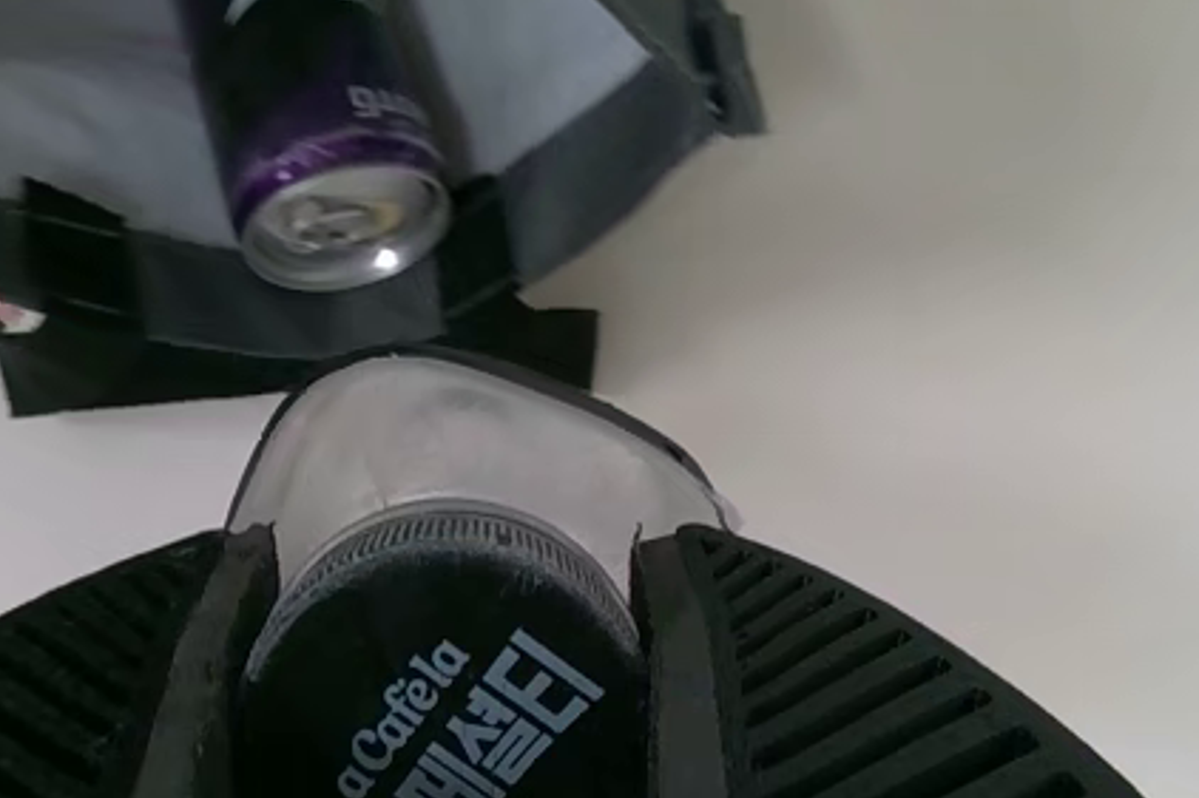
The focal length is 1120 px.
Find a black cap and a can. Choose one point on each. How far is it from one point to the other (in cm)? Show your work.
Black cap: pixel (441, 734), depth ≈ 9.9 cm
Can: pixel (322, 137), depth ≈ 26.4 cm
Difference in the image plane ≈ 11.2 cm
Depth difference = 26.4 - 9.9 = 16.5 cm
Straight-line distance = √(difference in the image plane² + depth difference²) = √(11.2² + 16.5²) = 19.9 cm
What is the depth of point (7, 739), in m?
0.083
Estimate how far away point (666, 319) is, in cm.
34.1
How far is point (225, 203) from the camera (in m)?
0.294
